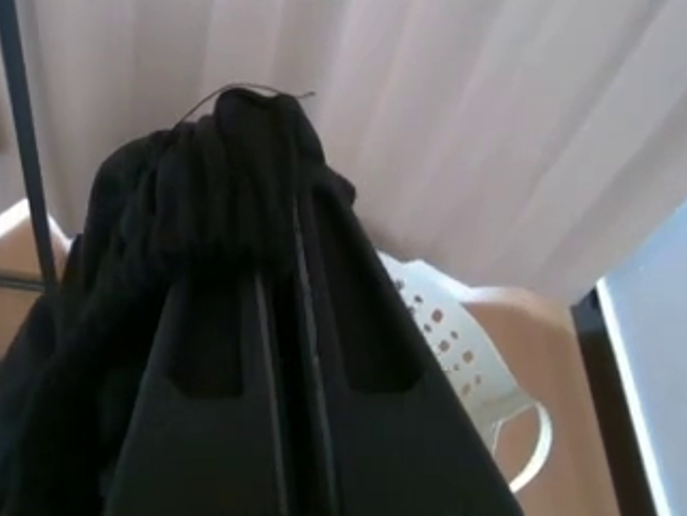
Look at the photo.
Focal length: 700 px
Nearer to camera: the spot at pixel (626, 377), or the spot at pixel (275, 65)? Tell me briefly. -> The spot at pixel (275, 65).
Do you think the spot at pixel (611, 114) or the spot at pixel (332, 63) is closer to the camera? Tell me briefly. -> The spot at pixel (332, 63), it seems.
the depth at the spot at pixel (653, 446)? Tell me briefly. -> Roughly 1.2 metres.
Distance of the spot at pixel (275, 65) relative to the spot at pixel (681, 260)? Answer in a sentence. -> That's roughly 0.7 metres.
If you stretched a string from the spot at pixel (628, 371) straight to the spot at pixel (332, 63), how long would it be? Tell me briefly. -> Around 0.8 metres, point to point.
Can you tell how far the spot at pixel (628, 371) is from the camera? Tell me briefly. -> 1.3 metres from the camera.
